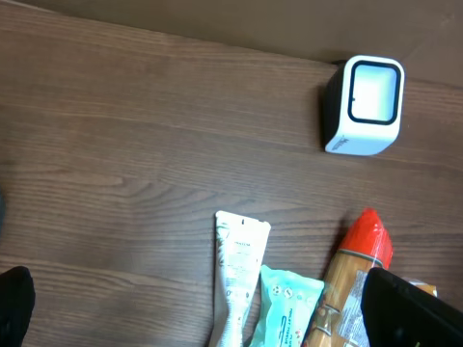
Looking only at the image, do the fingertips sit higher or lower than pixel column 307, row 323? The fingertips are higher in the image.
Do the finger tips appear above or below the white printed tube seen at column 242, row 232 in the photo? The finger tips appear below the white printed tube seen at column 242, row 232 in the photo.
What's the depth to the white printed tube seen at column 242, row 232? Depth: 16.3 inches.
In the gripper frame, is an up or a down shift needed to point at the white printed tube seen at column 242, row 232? Move the gripper down.
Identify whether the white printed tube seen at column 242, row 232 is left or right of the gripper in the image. From what I can see, right.
